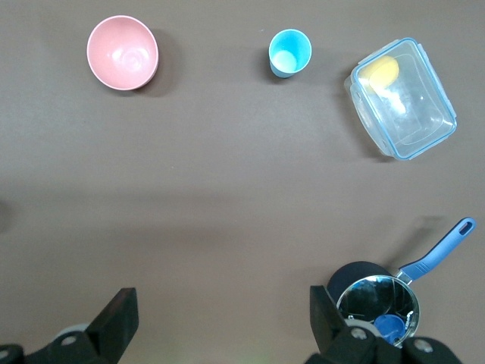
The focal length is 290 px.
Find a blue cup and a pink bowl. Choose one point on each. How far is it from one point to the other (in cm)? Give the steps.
Blue cup: at (290, 47), depth ≈ 57.2 cm
Pink bowl: at (122, 45), depth ≈ 57.8 cm
Offset in the image plane ≈ 33.3 cm
Depth offset = 57.8 - 57.2 = 0.6 cm
Total distance = √(offset in the image plane² + depth offset²) = √(33.3² + 0.6²) = 33.3 cm
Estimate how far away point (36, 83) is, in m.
0.605
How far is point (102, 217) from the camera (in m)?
0.640
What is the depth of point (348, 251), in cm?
64.9
